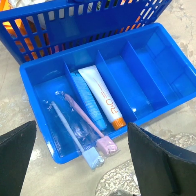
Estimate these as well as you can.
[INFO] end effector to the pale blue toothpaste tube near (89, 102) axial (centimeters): 14.7
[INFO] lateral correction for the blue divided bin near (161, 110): right
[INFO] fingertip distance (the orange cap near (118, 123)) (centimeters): 20.1
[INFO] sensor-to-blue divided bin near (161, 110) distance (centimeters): 30.1
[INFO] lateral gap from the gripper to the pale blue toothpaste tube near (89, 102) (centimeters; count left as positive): -0.8
